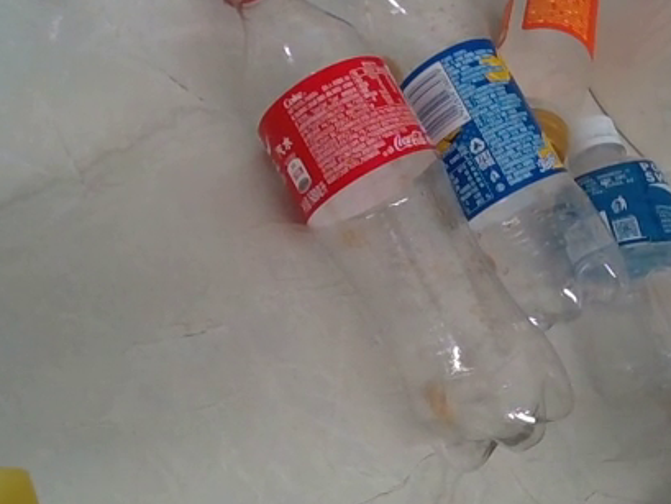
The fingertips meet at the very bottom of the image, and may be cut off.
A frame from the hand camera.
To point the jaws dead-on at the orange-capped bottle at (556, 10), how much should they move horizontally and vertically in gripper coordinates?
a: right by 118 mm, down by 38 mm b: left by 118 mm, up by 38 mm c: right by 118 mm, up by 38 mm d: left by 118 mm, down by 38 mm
c
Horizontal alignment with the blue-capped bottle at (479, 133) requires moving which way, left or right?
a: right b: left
a
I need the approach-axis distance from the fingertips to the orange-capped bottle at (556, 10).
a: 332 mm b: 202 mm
a
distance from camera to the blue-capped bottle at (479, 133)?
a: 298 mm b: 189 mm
a
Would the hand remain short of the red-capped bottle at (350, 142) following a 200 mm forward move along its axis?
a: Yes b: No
b
